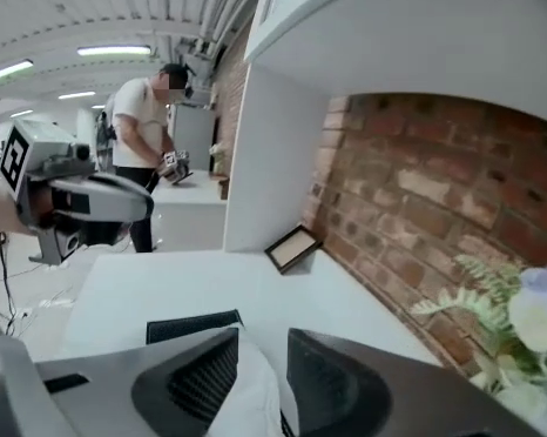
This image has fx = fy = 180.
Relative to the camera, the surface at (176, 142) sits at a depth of 195.7 centimeters.
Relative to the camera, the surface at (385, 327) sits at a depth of 27.8 centimeters.
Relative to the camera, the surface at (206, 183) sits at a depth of 135.7 centimeters.
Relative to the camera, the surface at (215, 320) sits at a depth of 19.1 centimeters.
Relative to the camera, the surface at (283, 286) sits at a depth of 42.6 centimeters.
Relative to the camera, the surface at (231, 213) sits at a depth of 46.9 centimeters.
